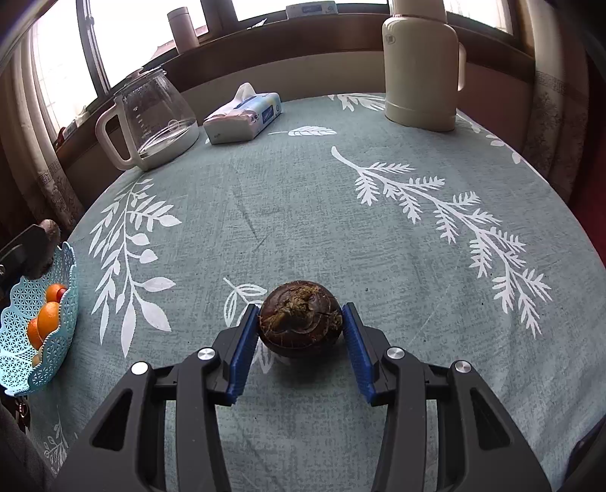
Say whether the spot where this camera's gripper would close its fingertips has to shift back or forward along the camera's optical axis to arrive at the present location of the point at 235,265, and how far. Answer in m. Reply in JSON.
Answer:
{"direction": "forward", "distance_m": 0.045}

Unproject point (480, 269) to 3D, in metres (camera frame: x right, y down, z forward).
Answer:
(0.128, 0.014, 0.130)

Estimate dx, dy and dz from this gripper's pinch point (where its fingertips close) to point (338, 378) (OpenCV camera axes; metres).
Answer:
(0.019, 0.032, -0.019)

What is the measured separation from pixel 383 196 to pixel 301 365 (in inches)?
5.92

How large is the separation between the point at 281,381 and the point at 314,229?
0.374ft

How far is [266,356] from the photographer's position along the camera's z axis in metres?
0.125

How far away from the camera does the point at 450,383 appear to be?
0.061 meters

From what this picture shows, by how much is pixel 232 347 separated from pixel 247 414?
0.055 metres

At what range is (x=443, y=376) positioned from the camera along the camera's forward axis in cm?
6.7

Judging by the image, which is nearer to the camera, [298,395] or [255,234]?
[298,395]

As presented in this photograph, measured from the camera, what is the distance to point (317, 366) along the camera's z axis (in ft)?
0.383

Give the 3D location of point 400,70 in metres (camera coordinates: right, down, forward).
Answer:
(0.145, -0.261, 0.243)

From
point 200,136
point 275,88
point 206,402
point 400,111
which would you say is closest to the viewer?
point 206,402

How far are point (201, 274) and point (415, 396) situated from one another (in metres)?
0.167

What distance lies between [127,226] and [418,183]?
350mm

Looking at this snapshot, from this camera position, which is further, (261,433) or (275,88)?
(275,88)

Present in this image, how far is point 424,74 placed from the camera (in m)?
0.224

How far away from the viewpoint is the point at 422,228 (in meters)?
0.163

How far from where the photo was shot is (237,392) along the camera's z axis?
0.070 metres

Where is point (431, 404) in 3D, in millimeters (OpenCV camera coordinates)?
(68, 80, 87)

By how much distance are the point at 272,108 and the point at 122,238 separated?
12.80 inches

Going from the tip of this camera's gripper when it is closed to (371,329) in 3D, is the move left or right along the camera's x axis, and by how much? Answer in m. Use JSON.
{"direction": "right", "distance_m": 0.030}

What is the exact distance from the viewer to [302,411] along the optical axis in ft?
0.333

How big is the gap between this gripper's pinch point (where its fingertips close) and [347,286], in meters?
0.036

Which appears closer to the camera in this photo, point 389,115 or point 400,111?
point 400,111

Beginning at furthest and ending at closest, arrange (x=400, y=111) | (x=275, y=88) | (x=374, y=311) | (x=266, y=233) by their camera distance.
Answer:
(x=275, y=88) > (x=400, y=111) > (x=266, y=233) > (x=374, y=311)

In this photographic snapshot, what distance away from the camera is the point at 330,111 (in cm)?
36.4
